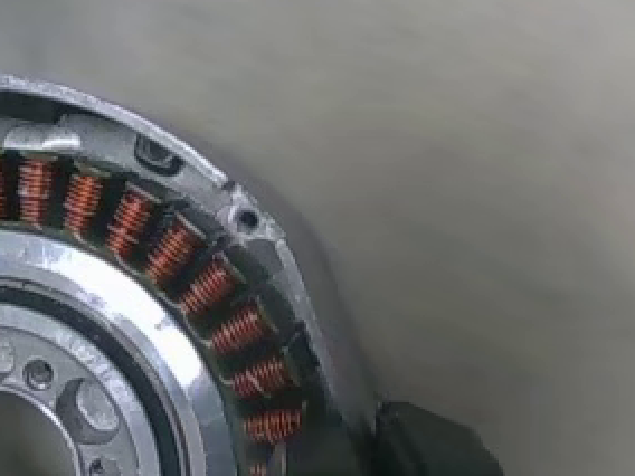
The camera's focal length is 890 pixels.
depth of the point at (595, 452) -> About 0.108 meters.
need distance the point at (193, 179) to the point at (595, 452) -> About 0.059 meters.
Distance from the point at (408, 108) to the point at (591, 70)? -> About 0.021 meters.
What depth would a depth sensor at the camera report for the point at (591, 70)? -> About 0.101 meters.
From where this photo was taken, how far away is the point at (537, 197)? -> About 0.105 meters.
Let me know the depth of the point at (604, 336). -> About 0.105 meters.
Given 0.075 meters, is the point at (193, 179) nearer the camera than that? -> No.
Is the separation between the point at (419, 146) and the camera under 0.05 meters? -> No.
